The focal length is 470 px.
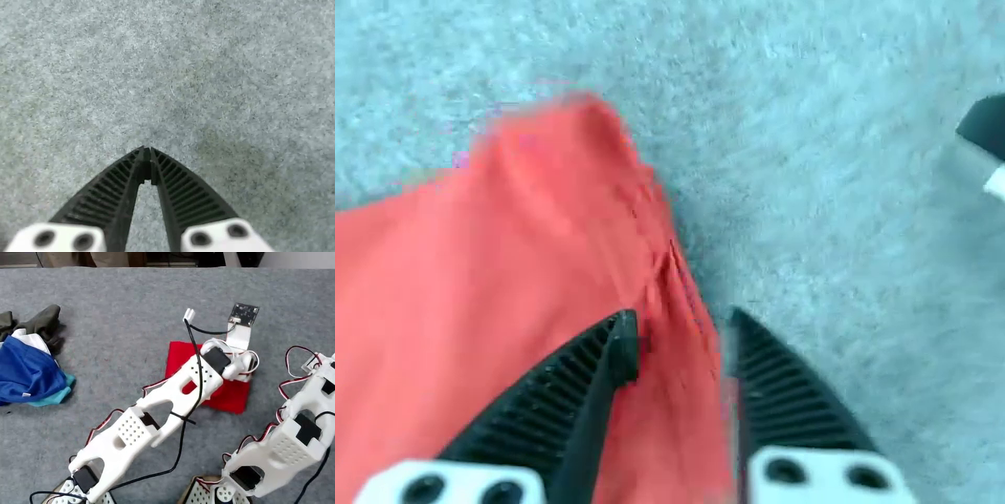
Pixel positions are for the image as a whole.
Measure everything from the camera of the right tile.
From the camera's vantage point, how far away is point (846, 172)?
228 millimetres

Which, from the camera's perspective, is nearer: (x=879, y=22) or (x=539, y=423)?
(x=539, y=423)

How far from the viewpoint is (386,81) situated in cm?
19.0

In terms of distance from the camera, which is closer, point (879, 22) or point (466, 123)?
point (466, 123)

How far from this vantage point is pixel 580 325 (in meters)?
0.168

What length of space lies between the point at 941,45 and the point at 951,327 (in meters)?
0.147

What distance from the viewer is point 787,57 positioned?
0.232 m

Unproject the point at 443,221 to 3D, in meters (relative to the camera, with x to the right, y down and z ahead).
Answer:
(-0.076, -0.009, 0.170)

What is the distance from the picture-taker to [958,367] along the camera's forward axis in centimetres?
22.1

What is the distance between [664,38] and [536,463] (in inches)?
7.56

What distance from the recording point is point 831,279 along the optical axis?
0.217 metres

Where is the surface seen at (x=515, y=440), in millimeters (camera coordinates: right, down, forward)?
(-25, 34, 85)

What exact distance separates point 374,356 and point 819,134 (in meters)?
0.205

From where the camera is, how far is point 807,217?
219 mm

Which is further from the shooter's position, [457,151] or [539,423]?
[457,151]

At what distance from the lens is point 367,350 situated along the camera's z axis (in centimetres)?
16.1

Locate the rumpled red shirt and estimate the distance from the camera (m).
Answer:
(493, 263), 0.169 m
